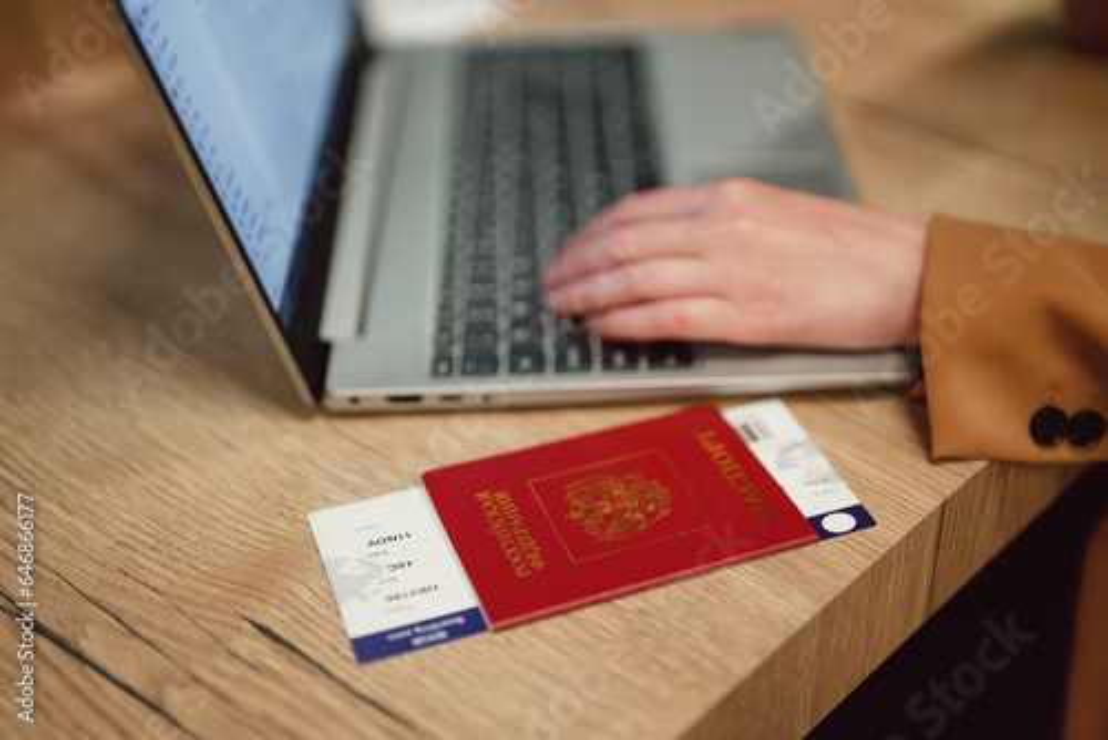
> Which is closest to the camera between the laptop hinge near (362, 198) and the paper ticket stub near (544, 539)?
The paper ticket stub
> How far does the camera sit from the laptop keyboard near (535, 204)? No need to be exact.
Roughly 74 centimeters
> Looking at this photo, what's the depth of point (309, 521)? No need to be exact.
Roughly 61 centimeters
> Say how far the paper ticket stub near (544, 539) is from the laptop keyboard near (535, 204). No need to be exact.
Roughly 21 centimeters
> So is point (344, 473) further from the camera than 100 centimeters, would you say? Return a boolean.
False
